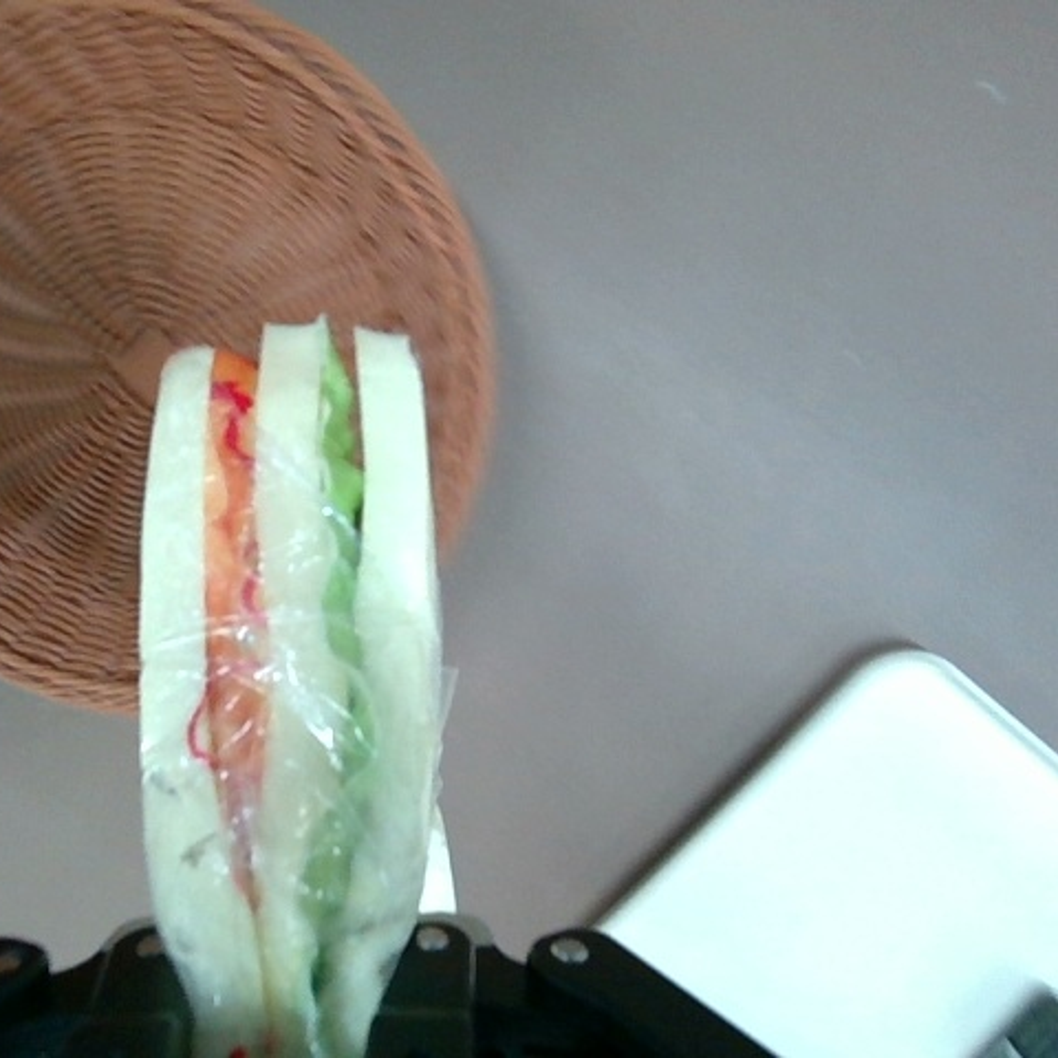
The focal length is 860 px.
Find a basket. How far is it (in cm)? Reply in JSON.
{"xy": [45, 197], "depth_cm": 36.2}
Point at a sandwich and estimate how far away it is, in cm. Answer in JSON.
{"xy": [289, 596], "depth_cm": 11.5}
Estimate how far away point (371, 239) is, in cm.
35.8
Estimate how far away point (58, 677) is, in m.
0.376
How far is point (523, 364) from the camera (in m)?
0.390
